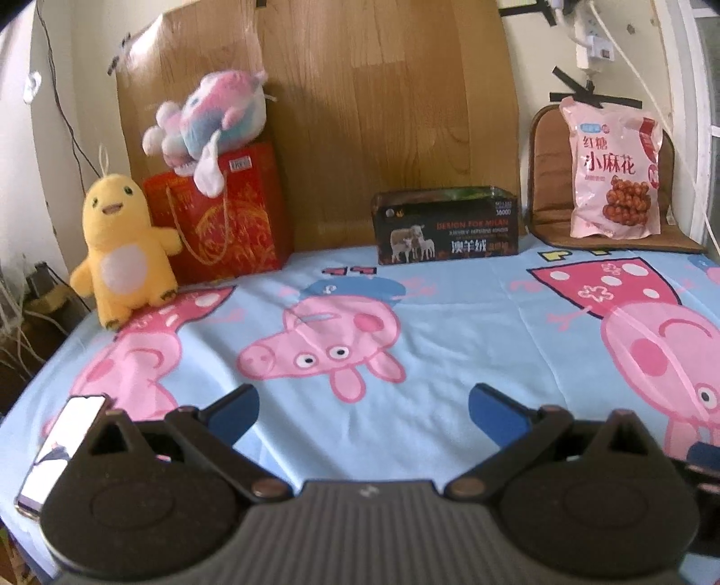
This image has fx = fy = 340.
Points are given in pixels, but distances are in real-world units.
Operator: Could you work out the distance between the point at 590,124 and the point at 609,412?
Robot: around 43.3 cm
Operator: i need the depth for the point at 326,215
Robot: around 55.6 cm
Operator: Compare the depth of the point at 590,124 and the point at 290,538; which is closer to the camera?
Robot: the point at 290,538
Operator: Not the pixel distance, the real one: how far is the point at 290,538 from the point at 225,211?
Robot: around 46.5 cm
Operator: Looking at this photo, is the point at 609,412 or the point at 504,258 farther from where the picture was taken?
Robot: the point at 504,258
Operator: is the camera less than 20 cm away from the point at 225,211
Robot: no
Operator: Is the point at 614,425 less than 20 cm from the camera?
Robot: yes
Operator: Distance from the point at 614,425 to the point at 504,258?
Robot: around 37.4 cm
